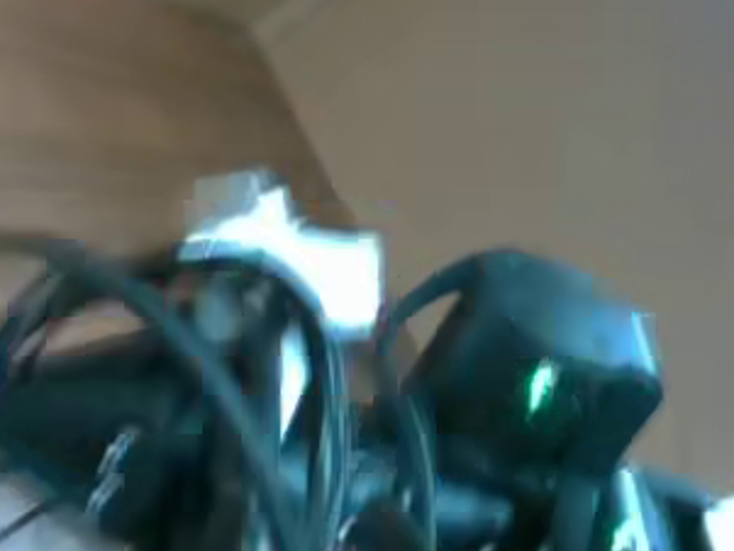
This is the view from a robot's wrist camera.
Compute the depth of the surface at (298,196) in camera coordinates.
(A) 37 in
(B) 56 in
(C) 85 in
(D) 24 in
A
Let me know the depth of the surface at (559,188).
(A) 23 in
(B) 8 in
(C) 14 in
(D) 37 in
D
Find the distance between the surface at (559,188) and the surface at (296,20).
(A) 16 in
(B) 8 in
A
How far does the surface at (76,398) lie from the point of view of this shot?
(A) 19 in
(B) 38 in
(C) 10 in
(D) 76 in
C
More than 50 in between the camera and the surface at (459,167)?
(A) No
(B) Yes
A
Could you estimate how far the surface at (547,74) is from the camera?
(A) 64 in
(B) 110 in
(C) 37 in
C
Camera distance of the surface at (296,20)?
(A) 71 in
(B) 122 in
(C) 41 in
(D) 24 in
C
